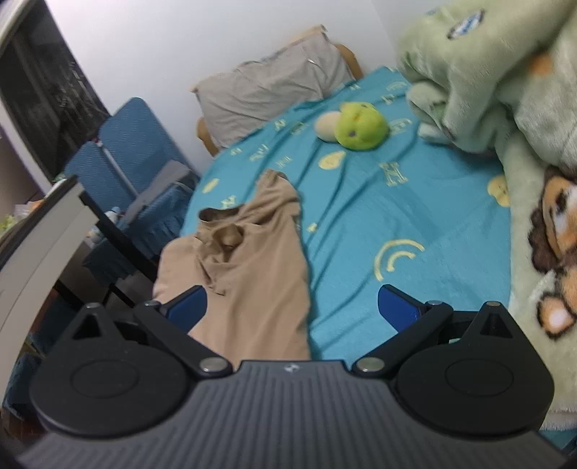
Operator: How far away from the viewer does the pale green cartoon blanket at x=505, y=108 sit? No need to be exact.
Robot: Roughly 23 cm.
Operator: How far does the camera sit from the green plush toy at x=361, y=125? No need to be exact.
Robot: Roughly 56 cm.
Operator: How far is the pale green cartoon blanket at x=505, y=108 located from the green plush toy at x=361, y=125? No need to be exact.
Robot: Roughly 36 cm.
Operator: Estimate the camera's range to the grey pillow at x=271, y=87. No need to be exact.
Robot: Roughly 103 cm.
Operator: In this image, is the blue folding chair at x=137, y=162 over 300 cm away from the camera? (Y/N)
Robot: N.
Operator: Tell me which of pixel x=335, y=129 and the sheet at x=397, y=217 is more distant from the lens.
Robot: Pixel x=335, y=129.
Operator: Checking: how far is pixel x=90, y=101 from my camera right now? No need to be exact.
Robot: Roughly 119 cm.
